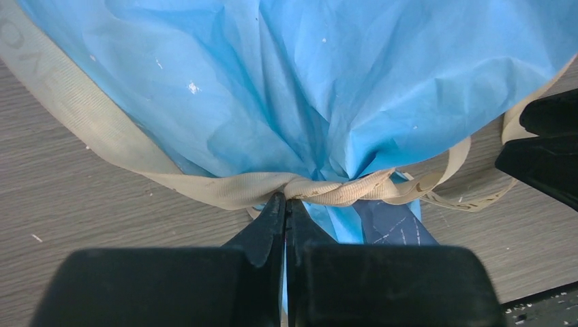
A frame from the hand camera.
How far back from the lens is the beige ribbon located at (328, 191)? Relative to the camera, the beige ribbon located at (328, 191) sits at a depth of 13.3 cm.
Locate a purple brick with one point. The camera can't see the purple brick from here.
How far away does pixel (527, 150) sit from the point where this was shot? From where the picture was taken, pixel (527, 150) is about 10.9 cm away.
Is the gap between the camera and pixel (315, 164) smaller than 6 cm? No.
